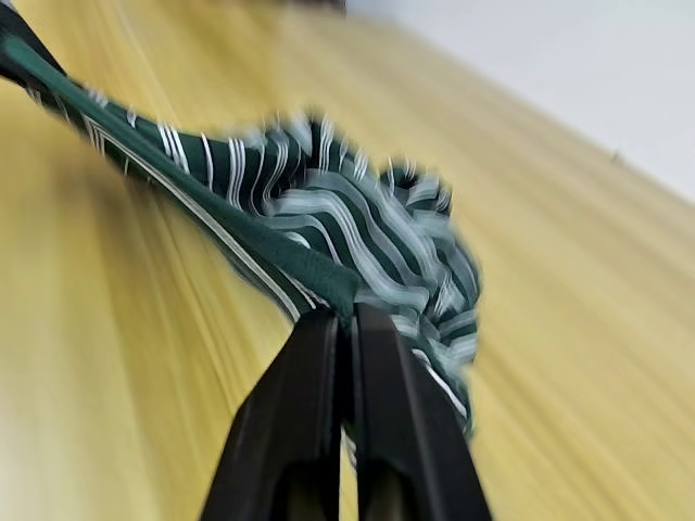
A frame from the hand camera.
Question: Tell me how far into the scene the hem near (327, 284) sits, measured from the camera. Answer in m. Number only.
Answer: 0.095

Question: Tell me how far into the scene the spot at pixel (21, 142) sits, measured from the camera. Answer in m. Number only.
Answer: 0.267

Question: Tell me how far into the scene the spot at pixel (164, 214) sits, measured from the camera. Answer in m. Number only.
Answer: 0.250

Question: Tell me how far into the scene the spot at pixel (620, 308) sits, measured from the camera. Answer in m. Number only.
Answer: 0.322

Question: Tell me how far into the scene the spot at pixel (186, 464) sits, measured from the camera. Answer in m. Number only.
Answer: 0.155

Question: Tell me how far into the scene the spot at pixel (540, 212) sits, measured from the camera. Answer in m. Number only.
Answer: 0.418

